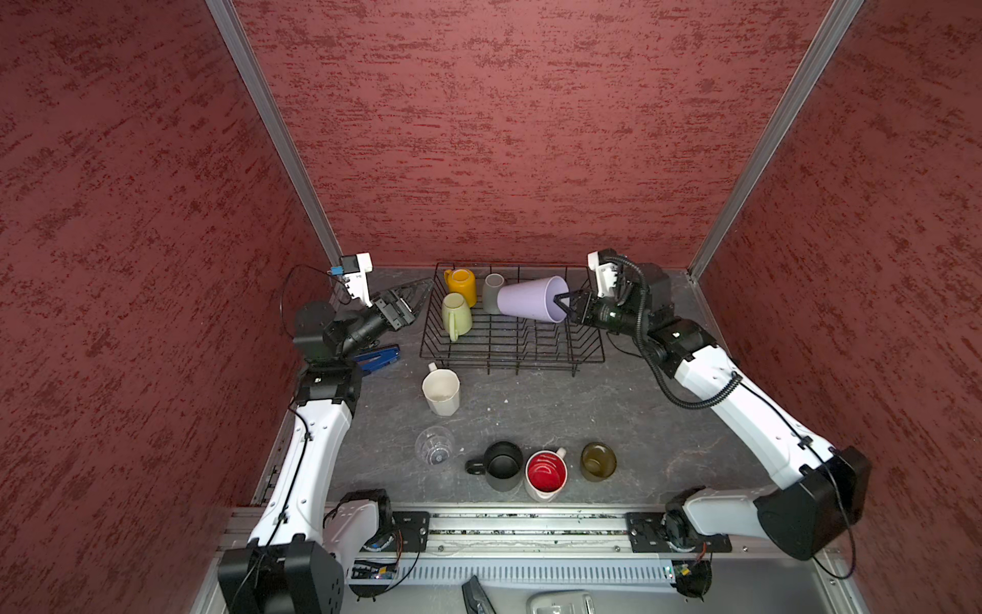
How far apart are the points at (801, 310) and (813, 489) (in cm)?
60.1
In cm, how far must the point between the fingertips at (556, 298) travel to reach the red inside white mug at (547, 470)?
38.6
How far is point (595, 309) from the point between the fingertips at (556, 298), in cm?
10.6
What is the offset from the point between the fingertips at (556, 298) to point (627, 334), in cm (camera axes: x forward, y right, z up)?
-11.9, 10.4, -6.3
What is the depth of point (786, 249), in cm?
88.7
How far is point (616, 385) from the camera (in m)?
0.978
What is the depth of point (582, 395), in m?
0.959
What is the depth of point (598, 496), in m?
0.806
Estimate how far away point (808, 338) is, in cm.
82.2
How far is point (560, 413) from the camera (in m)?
0.922
